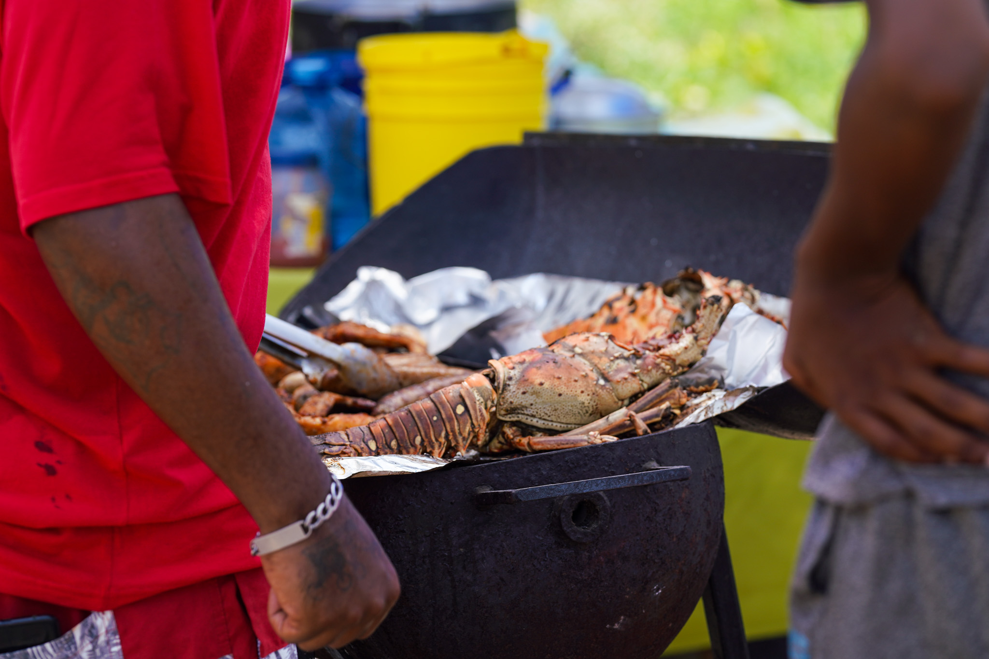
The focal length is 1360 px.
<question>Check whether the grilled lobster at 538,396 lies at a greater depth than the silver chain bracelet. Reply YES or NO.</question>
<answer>YES.</answer>
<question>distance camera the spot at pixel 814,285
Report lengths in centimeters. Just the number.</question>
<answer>85</answer>
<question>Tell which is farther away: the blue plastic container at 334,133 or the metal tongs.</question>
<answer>blue plastic container</answer>
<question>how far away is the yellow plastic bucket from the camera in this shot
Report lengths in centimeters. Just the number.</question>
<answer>189</answer>
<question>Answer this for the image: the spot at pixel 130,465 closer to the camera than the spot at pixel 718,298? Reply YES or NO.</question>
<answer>YES.</answer>
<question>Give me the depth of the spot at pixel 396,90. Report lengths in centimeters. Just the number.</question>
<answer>190</answer>
